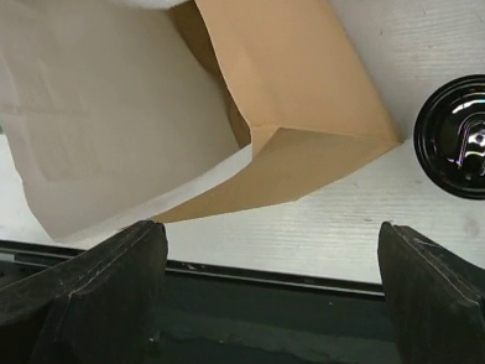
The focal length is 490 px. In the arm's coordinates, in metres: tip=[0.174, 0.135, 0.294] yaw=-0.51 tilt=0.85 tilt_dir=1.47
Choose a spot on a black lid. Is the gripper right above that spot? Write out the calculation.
Black lid: pixel (479, 128)
Going straight down, the gripper lands at: (409, 132)
Error right in the picture ≈ 0.056 m
Error up in the picture ≈ 0.009 m
Picture right, in the arm's axes = (cos(yaw), sin(yaw)) = (cos(-0.51), sin(-0.51)) = (0.873, -0.488)
Picture up, in the arm's axes = (-sin(yaw), cos(yaw)) = (0.488, 0.873)
Move = error right × picture right + error up × picture up = 0.056 × (0.873, -0.488) + 0.009 × (0.488, 0.873) = (0.053, -0.019) m
Target = tip + move = (0.174, 0.135) + (0.053, -0.019) = (0.227, 0.116) m
Length of the move = √(0.053² + (-0.019)²) = 0.056 m
Lined up (within 0.02 m)? 0.056 ≥ 0.02, so no
